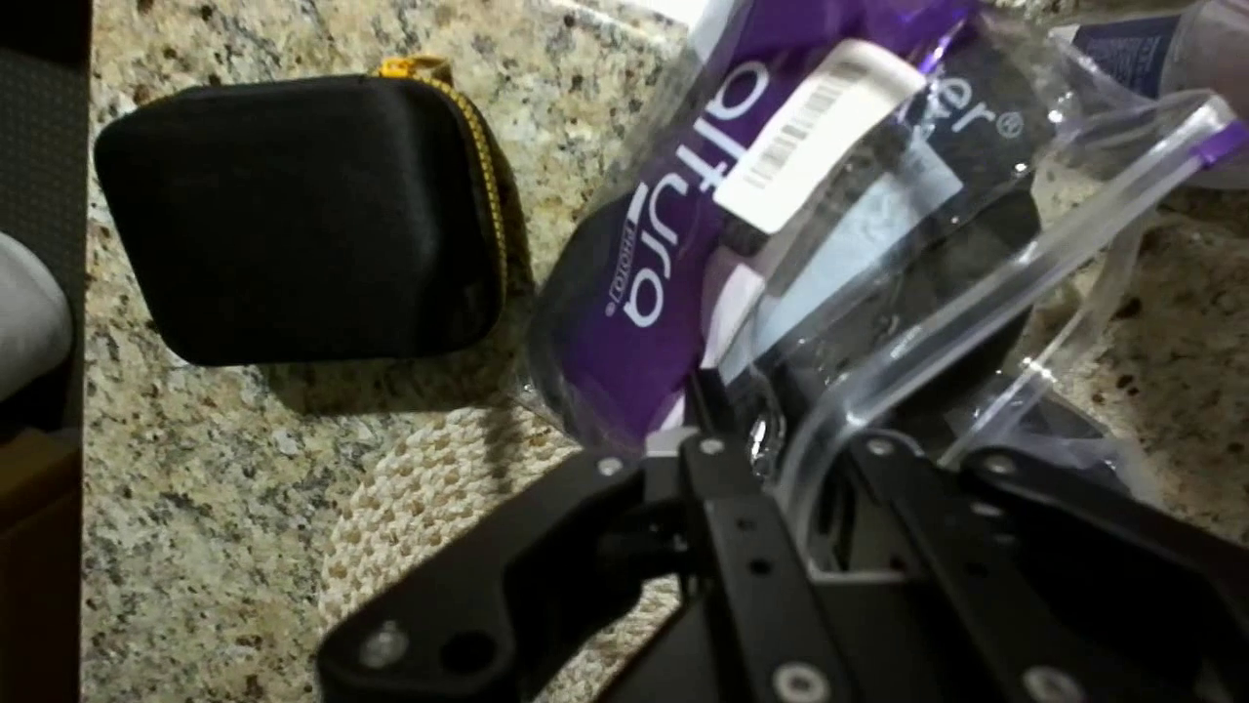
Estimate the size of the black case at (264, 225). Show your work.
Actual size ≈ 13.2 cm
Edge pixels: (120, 237), (500, 206)
Size in pixels = √((500 - 120)² + (237 - 206)²) = 381 px
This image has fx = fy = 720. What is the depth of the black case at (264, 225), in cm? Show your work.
Depth = focal length × actual size / size in pixels = 720 × 13.2 / 381 = 24.9 cm
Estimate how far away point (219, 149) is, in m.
0.231
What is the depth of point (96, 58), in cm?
28.4
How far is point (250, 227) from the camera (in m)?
0.239
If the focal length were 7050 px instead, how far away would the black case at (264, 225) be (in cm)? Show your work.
Depth = focal length × actual size / size in pixels = 7050 × 13.2 / 381 = 244.3 cm
